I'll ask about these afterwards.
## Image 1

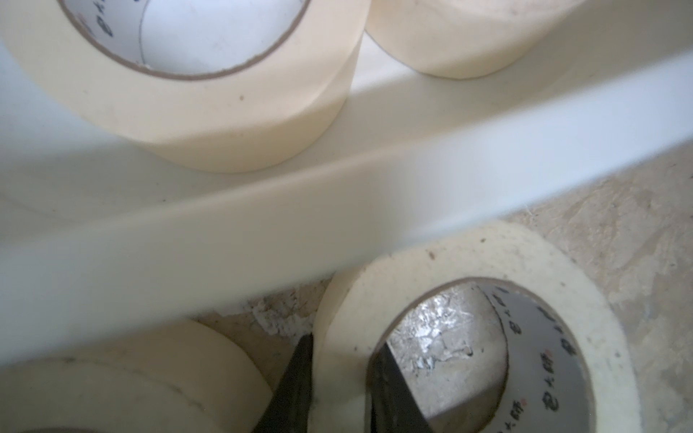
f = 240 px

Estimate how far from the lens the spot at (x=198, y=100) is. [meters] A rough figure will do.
0.07 meters
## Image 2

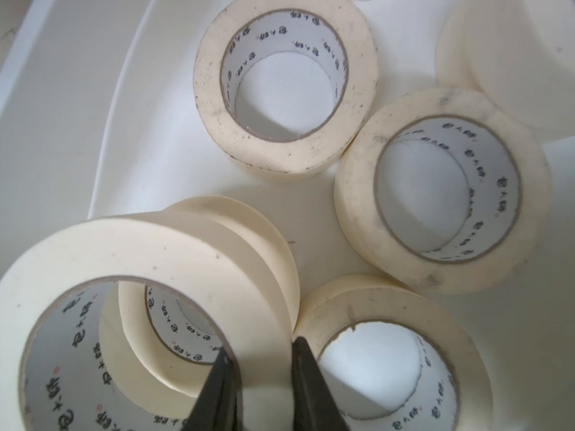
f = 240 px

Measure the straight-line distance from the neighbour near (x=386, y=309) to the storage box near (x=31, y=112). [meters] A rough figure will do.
0.21 meters
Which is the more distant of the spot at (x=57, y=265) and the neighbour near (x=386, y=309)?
The neighbour near (x=386, y=309)
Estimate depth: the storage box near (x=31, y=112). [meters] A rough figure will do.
0.11 meters
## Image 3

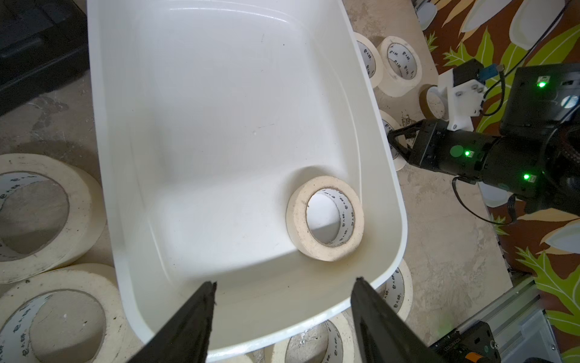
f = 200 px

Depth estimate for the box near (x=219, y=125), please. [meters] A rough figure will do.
0.31 meters
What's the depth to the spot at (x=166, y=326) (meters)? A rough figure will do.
0.07 meters
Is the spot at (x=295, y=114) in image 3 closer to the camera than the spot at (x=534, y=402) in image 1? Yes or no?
No
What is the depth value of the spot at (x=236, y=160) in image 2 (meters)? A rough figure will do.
0.15 meters
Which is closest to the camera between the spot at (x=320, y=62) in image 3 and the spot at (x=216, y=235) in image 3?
The spot at (x=216, y=235) in image 3
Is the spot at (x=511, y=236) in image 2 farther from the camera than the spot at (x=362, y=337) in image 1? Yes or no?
Yes
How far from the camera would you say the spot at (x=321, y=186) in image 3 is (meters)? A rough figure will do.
0.30 meters
